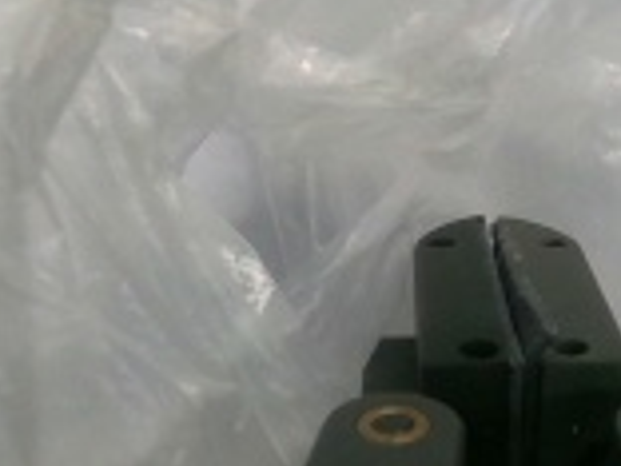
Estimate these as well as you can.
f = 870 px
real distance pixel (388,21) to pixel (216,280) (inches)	1.7
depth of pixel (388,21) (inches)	4.6
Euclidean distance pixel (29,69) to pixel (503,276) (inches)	2.2
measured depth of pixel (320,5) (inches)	4.5
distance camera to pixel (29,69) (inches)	4.0
